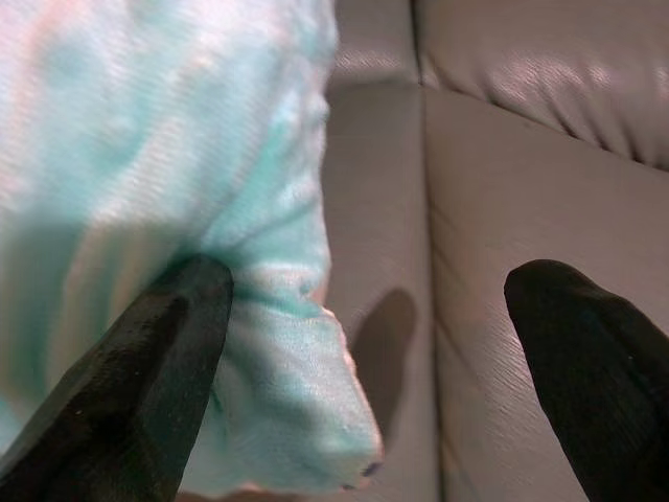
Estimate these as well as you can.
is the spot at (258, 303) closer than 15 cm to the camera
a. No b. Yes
b
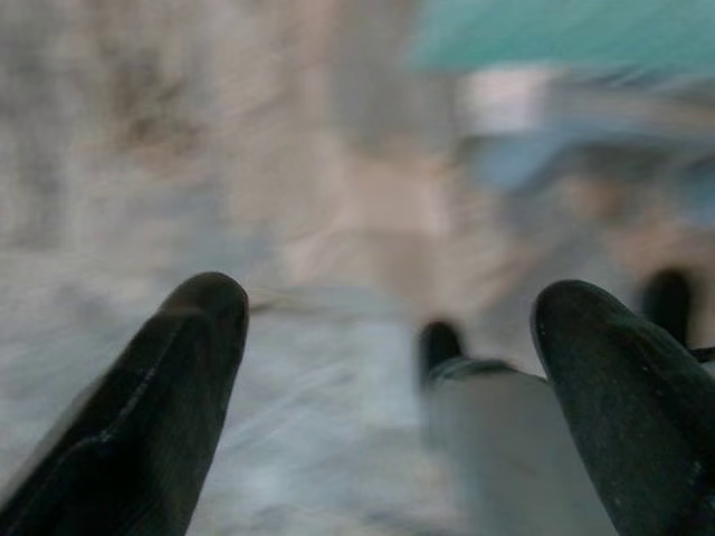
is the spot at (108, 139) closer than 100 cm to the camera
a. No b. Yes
b
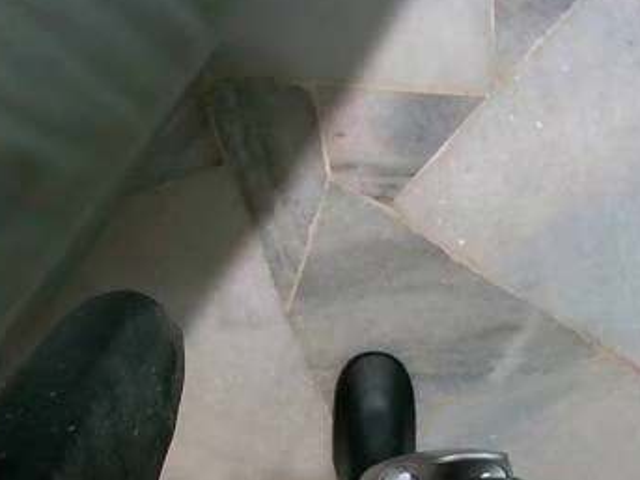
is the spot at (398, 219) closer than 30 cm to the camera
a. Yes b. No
b
